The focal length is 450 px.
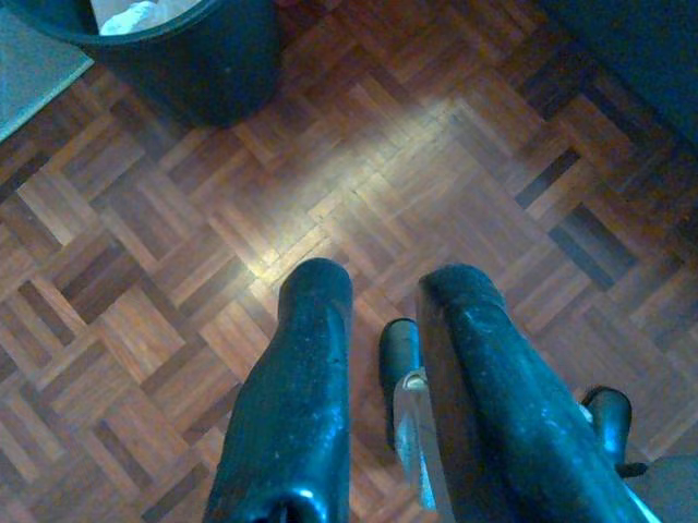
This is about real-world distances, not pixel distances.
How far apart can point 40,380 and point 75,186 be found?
306 mm

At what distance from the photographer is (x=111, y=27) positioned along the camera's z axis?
53.7 cm

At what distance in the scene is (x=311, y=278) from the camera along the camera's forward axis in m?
0.087

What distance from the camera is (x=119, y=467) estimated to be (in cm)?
65.5

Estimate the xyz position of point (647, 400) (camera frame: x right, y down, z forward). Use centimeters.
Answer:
(42.9, 19.6, 62.4)

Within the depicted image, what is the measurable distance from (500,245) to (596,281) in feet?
0.489

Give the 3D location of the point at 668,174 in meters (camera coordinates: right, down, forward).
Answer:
(0.481, -0.133, 0.652)

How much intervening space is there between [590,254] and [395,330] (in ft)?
1.023

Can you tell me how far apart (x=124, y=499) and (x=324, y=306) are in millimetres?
744

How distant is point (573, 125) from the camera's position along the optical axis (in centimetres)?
66.5

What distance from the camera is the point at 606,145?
66.1cm

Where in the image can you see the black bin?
(208, 55)

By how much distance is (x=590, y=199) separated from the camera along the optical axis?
25.74 inches

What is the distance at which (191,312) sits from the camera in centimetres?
67.2

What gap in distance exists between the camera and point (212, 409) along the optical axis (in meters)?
0.656
